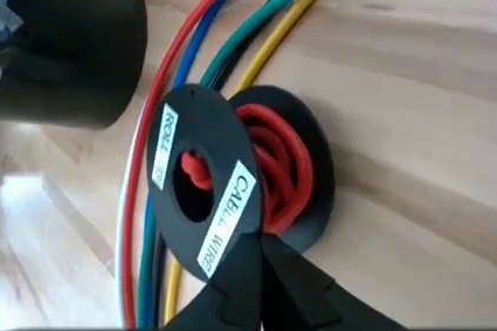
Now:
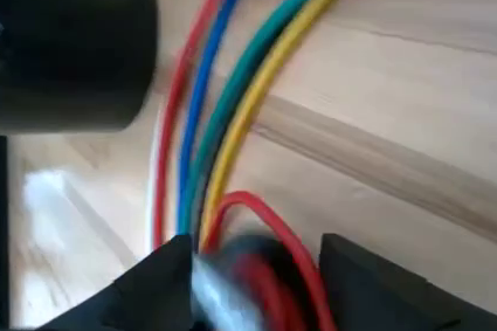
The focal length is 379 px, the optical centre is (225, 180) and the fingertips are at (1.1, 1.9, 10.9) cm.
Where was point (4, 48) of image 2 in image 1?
[23, 39]
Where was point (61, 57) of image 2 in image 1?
[64, 55]
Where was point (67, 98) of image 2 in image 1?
[64, 91]
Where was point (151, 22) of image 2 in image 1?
[139, 37]
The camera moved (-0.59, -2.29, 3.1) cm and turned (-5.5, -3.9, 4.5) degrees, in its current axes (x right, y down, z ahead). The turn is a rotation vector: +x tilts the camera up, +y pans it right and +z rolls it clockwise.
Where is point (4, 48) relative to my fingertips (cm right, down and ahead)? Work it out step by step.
Same point in image 1: (23, 39)
Lens distortion: small
Corrected for the turn = (23, 39) rotated by (5.5, 3.9, -4.5) degrees = (36, 17)
Parallax in x = 36 - 4 = 32 px
Pixels from centre = 36 - 225 = -189 px
Depth = (focal length * move right - pixels from centre * move ahead) / parallax = (379 * (-0.59) - (-189) * 3.1) / 32 = (-223.61 - (-585.9)) / 32 = 362.29 / 32 = 11.3 cm
Right of the camera = (x - centre x) * depth / focal length = (4 - 225) * 11.3 / 379 = -6.6 cm
Down from the camera = (y - centre y) * depth / focal length = (48 - 180) * 11.3 / 379 = -3.9 cm
Offset = (right, down, depth) - fingertips = (-6.6, -3.9, 11.3) - (1.1, 1.9, 10.9) = (-7.7, -5.8, 0.4) cm
Between the fingers? no
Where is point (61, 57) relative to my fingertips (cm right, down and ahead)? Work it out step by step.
Same point in image 1: (64, 55)
Lens distortion: small
Corrected for the turn = (64, 55) rotated by (5.5, 3.9, -4.5) degrees = (78, 30)
Parallax in y = 30 - 57 = -27 px
Pixels from centre = 30 - 180 = -150 px
Depth = (focal length * move down - pixels from centre * move ahead) / parallax = (379 * (-2.29) - (-150) * 3.1) / (-27) = (-867.91 - (-465)) / (-27) = -402.91 / (-27) = 14.9 cm
Right of the camera = (x - centre x) * depth / focal length = (61 - 225) * 14.9 / 379 = -6.4 cm
Down from the camera = (y - centre y) * depth / focal length = (57 - 180) * 14.9 / 379 = -4.8 cm
Offset = (right, down, depth) - fingertips = (-6.4, -4.8, 14.9) - (1.1, 1.9, 10.9) = (-7.5, -6.7, 4.0) cm
Between the fingers? no
